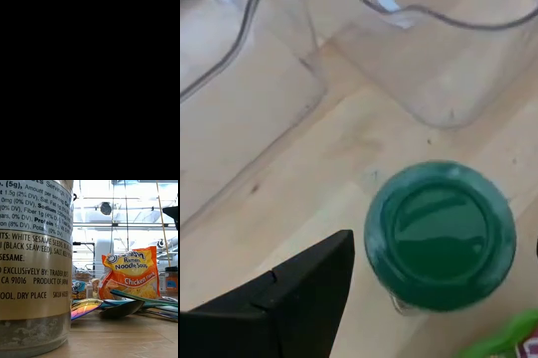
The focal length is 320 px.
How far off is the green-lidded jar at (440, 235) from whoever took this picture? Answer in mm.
I'd say 89 mm.
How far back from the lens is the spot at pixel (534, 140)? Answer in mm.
The depth is 204 mm.
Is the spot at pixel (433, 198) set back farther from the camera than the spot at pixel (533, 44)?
No
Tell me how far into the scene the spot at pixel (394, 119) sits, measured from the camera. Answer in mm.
Around 222 mm.
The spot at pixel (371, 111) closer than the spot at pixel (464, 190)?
No
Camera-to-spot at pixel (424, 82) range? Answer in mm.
The depth is 228 mm.
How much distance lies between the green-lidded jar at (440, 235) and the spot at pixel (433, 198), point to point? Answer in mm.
Somewhere around 11 mm.
